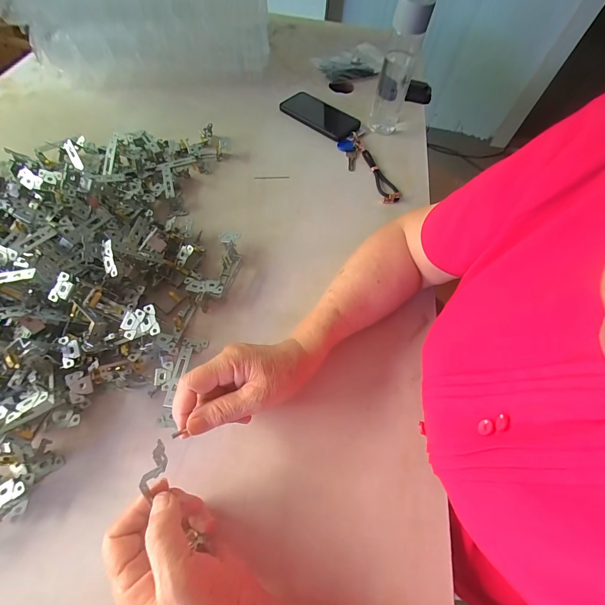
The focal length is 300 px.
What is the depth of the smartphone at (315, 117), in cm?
63.1
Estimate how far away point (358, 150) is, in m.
0.561
